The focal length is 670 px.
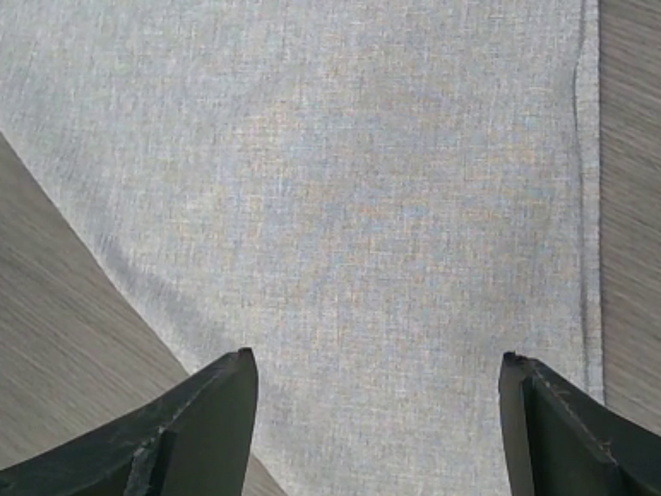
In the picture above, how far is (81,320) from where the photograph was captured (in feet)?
1.28

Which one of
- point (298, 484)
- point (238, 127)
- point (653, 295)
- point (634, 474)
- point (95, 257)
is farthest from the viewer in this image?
point (95, 257)

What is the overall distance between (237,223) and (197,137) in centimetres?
5.3

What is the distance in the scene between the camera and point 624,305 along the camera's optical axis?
0.28 metres

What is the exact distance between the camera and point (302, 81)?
1.144ft

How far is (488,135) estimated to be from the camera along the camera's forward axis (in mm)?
310

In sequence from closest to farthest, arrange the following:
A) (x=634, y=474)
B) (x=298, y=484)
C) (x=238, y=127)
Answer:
(x=634, y=474) → (x=298, y=484) → (x=238, y=127)

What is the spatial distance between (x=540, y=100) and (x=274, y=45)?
0.459 feet

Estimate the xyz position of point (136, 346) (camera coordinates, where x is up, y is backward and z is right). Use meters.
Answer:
(-0.054, -0.374, -0.106)

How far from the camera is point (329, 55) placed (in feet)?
1.13

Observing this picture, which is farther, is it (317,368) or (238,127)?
(238,127)

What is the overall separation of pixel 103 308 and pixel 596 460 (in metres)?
0.34

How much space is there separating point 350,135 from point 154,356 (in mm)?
159

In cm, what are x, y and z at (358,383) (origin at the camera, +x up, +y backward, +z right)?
(-6.6, -32.4, 1.4)

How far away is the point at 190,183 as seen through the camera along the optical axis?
1.212 feet

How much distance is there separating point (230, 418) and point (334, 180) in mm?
221

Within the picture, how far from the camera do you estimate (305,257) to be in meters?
0.34

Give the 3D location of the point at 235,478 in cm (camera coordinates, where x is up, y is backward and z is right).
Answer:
(-4.6, -13.3, -1.9)

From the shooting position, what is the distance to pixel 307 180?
1.126 ft

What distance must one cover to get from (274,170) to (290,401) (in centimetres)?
11.8

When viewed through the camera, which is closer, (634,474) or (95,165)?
(634,474)

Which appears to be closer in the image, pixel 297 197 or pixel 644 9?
pixel 644 9

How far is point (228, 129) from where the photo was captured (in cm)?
36.3
